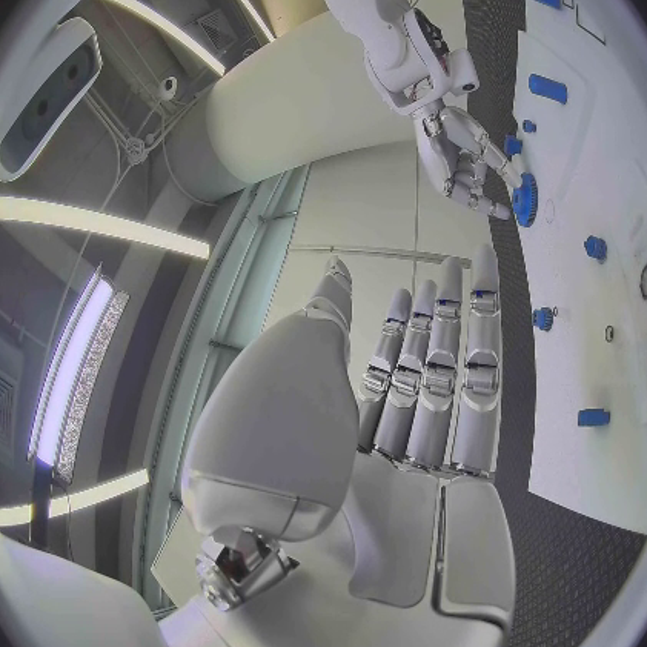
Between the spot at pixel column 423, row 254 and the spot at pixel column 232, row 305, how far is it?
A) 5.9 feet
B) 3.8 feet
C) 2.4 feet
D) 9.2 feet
A) 5.9 feet

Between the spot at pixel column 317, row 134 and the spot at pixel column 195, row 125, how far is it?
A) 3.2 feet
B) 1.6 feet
A) 3.2 feet

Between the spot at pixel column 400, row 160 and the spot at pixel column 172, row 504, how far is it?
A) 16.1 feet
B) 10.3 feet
B) 10.3 feet

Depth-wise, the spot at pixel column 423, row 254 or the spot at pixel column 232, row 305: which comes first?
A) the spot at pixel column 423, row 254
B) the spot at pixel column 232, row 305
A) the spot at pixel column 423, row 254

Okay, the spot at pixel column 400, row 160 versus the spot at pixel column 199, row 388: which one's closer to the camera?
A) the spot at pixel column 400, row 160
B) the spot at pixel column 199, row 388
A) the spot at pixel column 400, row 160

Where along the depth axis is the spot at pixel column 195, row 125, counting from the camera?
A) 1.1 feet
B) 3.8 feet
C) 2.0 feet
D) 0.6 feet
B) 3.8 feet

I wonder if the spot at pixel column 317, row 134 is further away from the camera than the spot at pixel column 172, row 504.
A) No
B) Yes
A) No

